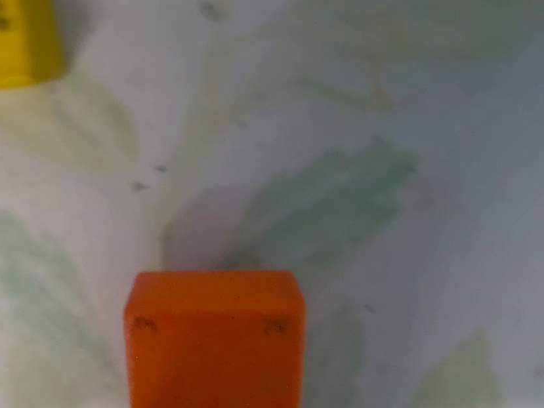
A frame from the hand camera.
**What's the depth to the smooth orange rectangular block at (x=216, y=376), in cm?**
Approx. 7 cm.

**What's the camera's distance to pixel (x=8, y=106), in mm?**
Approx. 73 mm.

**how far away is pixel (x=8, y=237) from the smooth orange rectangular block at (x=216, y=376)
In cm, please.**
Approx. 5 cm.

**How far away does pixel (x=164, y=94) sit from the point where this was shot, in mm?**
Approx. 77 mm.

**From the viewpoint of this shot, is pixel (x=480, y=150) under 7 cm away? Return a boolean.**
False

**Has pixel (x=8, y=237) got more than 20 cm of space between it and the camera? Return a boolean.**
False

